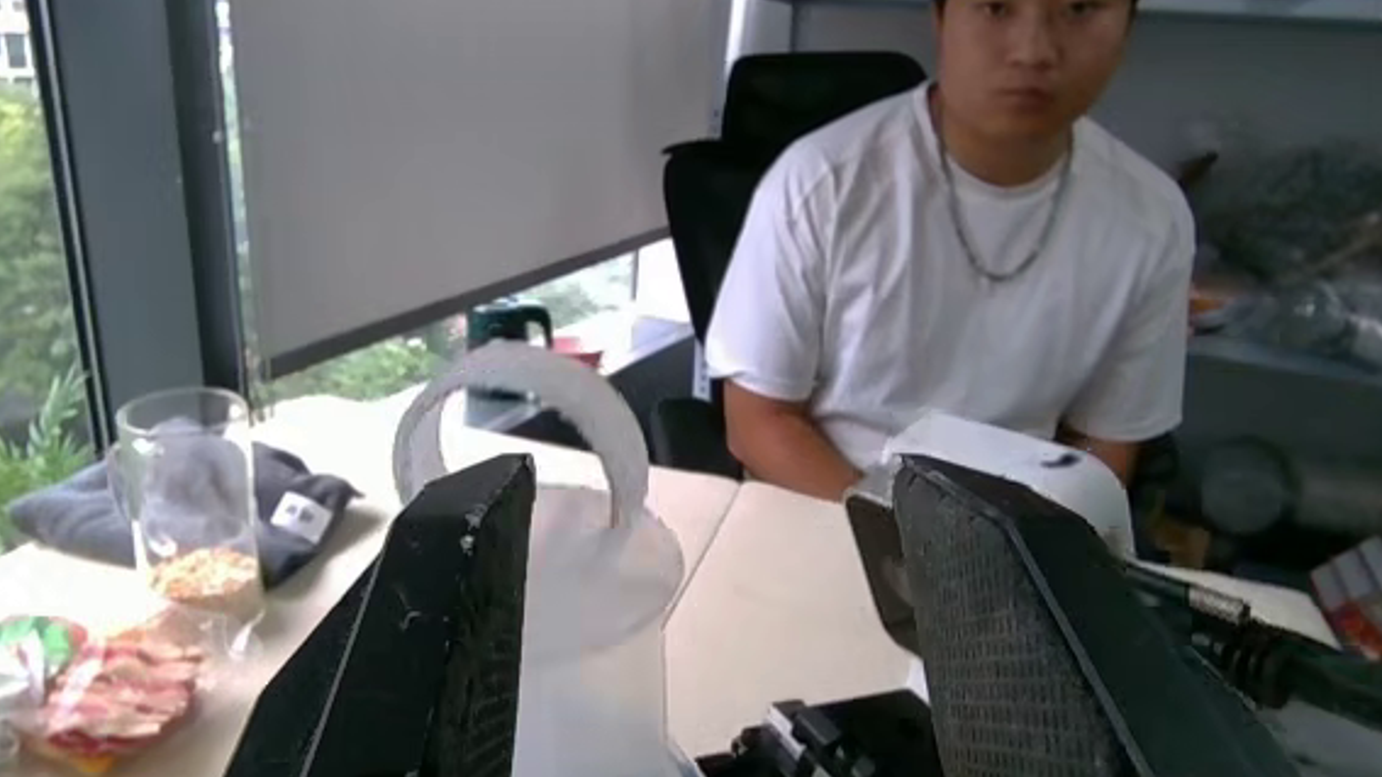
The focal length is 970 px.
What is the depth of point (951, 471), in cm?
10.0
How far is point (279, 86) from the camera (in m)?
0.853
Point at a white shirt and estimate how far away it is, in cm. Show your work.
Location: (859, 315)
Opposite edges: (732, 266), (1185, 298)
Span in pixels = √((1185 - 732)² + (298 - 266)²) = 454 px
Physical span ≈ 45.1 cm
Depth = focal length × physical span / span in pixels = 970 × 45.1 / 454 = 96.4 cm
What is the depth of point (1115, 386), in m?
0.973
